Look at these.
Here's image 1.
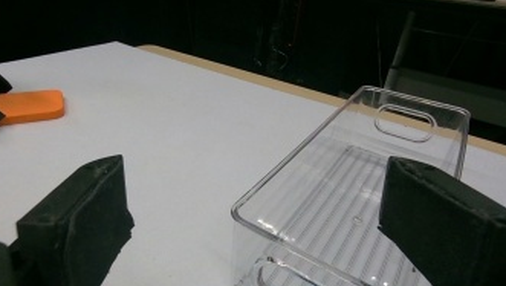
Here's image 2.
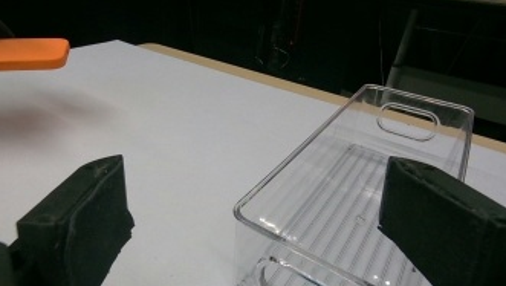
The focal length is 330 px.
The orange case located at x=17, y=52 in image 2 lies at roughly 322 mm from the camera.
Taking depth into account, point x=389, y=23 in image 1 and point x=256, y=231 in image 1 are 1803 mm apart.
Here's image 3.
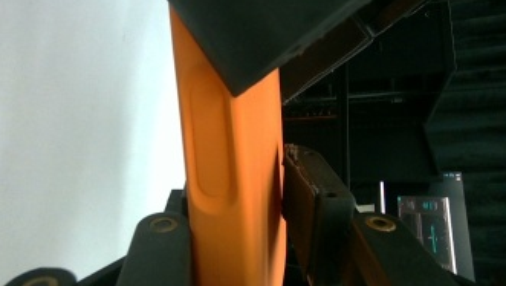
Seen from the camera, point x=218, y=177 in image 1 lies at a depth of 321 mm.
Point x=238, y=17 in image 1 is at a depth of 1620 mm.
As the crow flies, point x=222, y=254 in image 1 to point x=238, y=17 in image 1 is 1541 mm.
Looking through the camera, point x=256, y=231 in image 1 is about 168 mm away.
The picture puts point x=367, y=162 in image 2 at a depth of 364 mm.
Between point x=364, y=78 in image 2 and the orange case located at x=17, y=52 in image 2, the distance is 1799 mm.
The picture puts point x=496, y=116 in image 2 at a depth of 1513 mm.
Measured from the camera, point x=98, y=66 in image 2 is 552 mm away.
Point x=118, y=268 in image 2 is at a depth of 218 mm.
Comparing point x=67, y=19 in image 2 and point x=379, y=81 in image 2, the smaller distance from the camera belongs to point x=67, y=19 in image 2.
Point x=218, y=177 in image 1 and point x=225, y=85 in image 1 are 253 mm apart.
